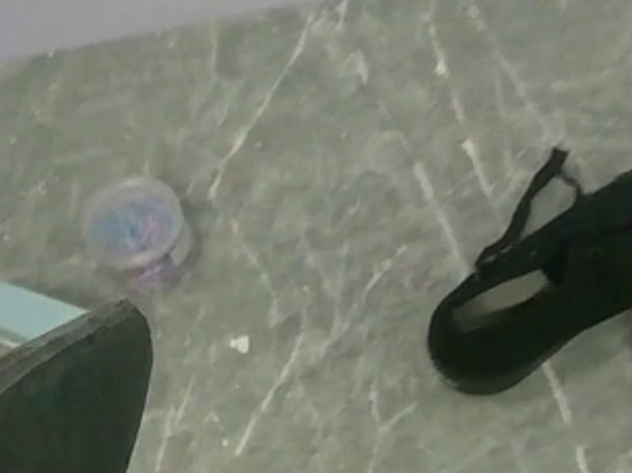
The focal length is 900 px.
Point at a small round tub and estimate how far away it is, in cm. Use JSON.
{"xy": [141, 226], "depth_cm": 54.1}
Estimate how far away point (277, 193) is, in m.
0.609
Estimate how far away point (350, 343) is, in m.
0.554
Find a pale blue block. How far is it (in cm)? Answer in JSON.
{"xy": [29, 310], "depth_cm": 51.8}
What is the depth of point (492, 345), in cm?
50.0
